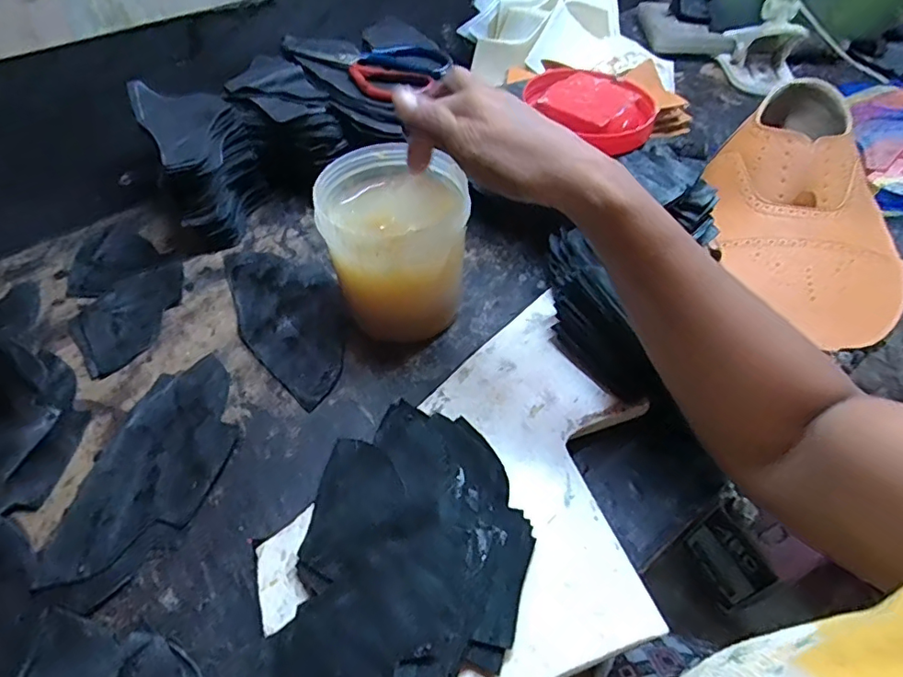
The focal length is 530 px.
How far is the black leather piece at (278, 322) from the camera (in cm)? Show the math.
Endpoints: (277, 255), (309, 411)
True span ≈ 14.9 cm
Span in pixels = √((309 − 277)² + (411 − 255)²) = 159 px
Distance from the camera = focal length × true span / span in pixels = 530 × 14.9 / 159 = 49.7 cm
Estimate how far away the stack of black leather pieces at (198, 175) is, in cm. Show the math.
Endpoints: (139, 80), (211, 247)
True span ≈ 19.2 cm
Span in pixels = √((211 − 139)² + (247 − 80)²) = 182 px
Distance from the camera = focal length × true span / span in pixels = 530 × 19.2 / 182 = 55.9 cm
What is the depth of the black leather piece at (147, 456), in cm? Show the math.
Endpoints: (213, 355), (54, 587)
True span ≈ 21.3 cm
Span in pixels = √((213 − 54)² + (587 − 355)²) = 281 px
Distance from the camera = focal length × true span / span in pixels = 530 × 21.3 / 281 = 40.2 cm
